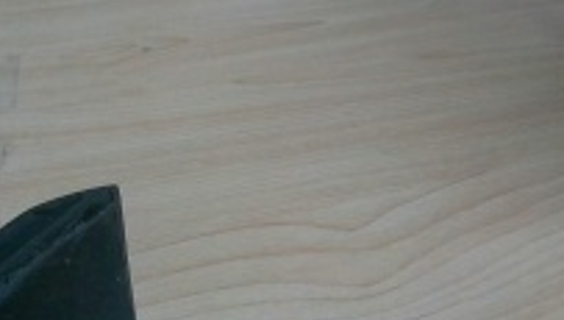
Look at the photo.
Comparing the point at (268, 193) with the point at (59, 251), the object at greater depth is the point at (268, 193).
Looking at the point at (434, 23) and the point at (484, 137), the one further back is the point at (434, 23).
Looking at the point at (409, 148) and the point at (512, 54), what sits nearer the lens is the point at (409, 148).
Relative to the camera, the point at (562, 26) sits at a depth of thirty-two centimetres.
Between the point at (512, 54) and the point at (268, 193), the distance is sixteen centimetres.
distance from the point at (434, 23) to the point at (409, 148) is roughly twelve centimetres
